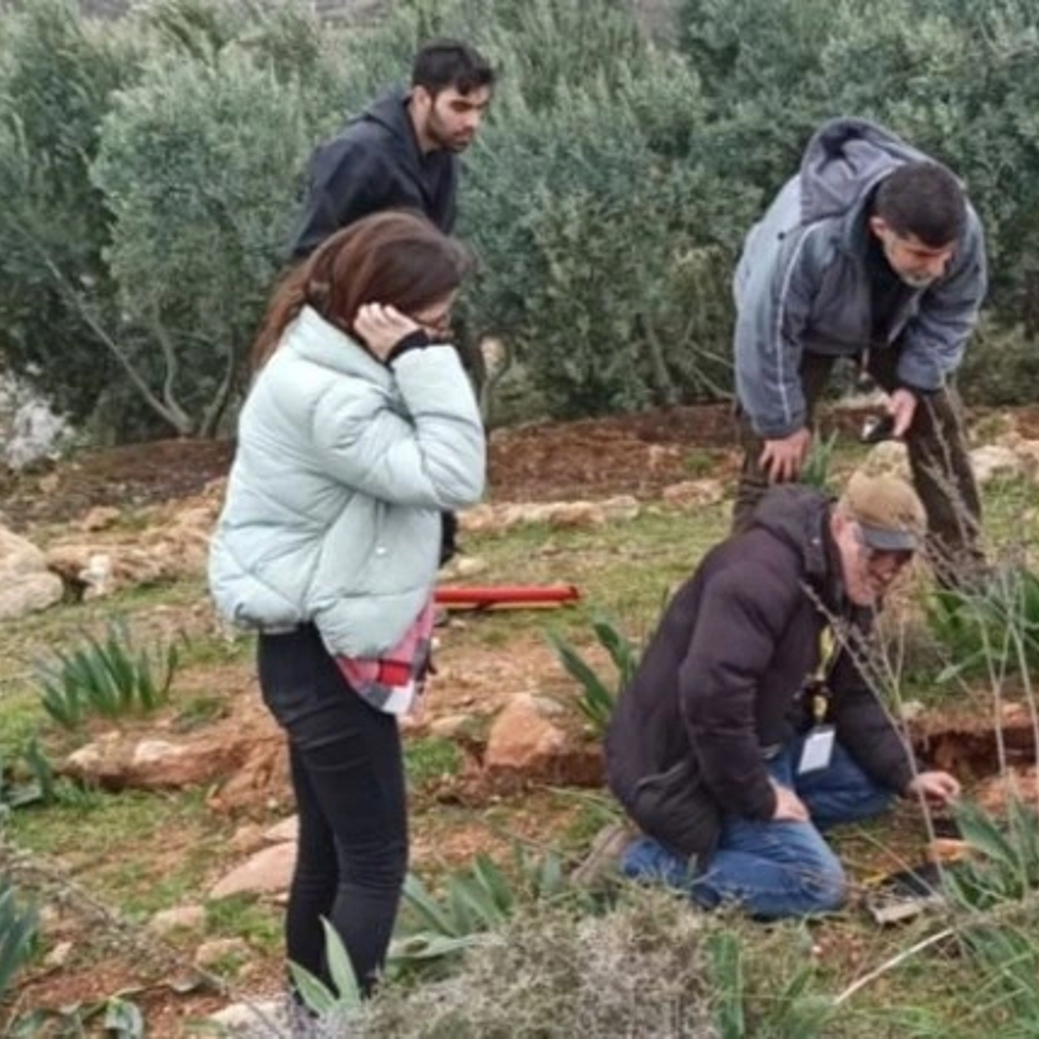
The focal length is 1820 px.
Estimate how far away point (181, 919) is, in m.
3.934
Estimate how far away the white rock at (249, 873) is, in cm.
410.9
